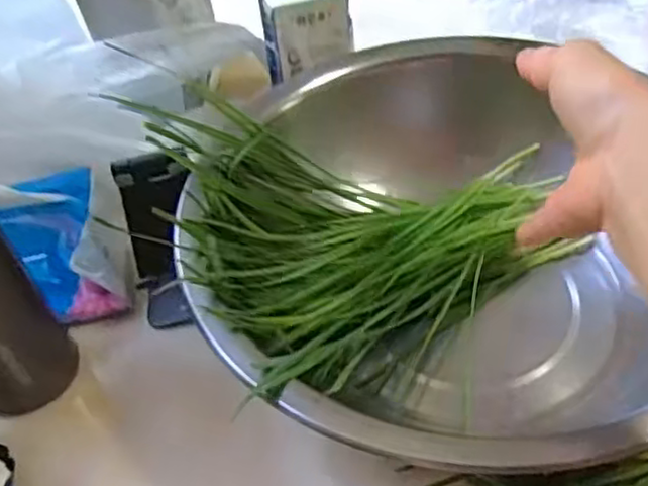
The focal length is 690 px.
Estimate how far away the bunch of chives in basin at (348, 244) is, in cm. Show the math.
Opposite edges: (119, 102), (589, 244)
Real size: about 31.0 cm
Size in the image = sqrt((589 - 119)^2 + (244 - 102)^2) = 491 px
Distance = focal length * real size / size in the image = 690 * 31.0 / 491 = 43.6 cm
